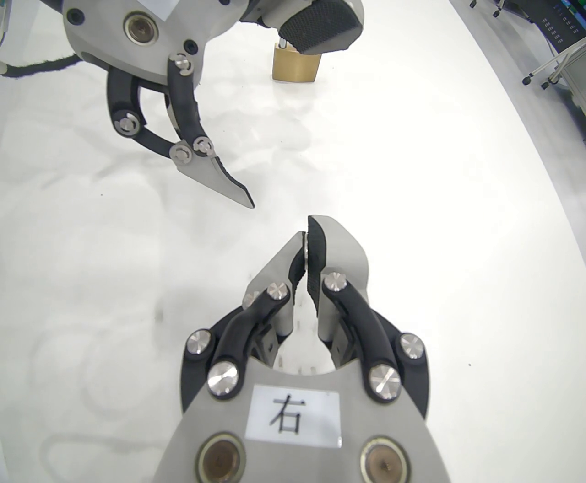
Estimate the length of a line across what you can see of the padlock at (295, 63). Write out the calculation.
True span: about 4.4 cm
Edge pixels: (273, 58), (318, 69)
Span in pixels = sqrt((318 - 273)^2 + (69 - 58)^2) = 46 px
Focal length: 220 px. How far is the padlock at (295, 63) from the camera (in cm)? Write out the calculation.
Depth = focal length * true span / span in pixels = 220 * 4.4 / 46 = 21.0 cm
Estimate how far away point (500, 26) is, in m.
2.02
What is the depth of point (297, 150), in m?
0.20
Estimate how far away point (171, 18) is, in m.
0.08
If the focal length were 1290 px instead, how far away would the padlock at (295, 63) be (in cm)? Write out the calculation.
Depth = focal length * true span / span in pixels = 1290 * 4.4 / 46 = 123.4 cm
